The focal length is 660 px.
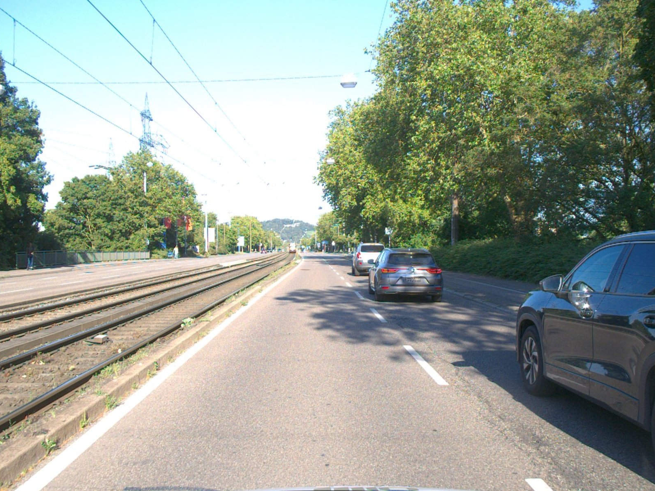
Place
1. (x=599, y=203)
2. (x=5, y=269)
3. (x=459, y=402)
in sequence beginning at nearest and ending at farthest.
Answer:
(x=459, y=402) → (x=599, y=203) → (x=5, y=269)

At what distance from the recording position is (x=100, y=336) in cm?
1243

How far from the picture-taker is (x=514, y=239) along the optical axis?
3535cm

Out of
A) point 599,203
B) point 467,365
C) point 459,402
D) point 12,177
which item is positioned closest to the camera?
point 459,402

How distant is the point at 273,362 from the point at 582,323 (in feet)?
14.2

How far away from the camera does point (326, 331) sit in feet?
38.4

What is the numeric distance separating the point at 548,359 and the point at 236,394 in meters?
3.16

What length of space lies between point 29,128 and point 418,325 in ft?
138

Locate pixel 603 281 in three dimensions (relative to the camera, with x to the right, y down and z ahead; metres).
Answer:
(2.31, 0.29, 5.51)

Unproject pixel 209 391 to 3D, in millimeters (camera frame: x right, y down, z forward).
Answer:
(-1234, 1457, 6930)

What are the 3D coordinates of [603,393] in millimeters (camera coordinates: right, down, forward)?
(2197, 1127, 5258)

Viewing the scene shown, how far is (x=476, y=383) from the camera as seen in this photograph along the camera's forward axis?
7.53 metres

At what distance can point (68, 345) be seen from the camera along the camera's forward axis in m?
11.8

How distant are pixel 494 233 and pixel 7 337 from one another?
32542 millimetres

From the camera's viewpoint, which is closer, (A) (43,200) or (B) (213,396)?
(B) (213,396)

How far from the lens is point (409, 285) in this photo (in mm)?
16770

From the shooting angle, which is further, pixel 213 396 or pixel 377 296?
pixel 377 296

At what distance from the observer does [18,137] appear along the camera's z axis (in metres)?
46.7

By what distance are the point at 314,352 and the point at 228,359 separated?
1.27 m

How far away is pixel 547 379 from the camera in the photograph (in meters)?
6.52

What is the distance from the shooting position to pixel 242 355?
9230mm

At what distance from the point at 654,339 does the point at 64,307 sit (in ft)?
59.4

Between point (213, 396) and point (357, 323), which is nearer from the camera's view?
point (213, 396)
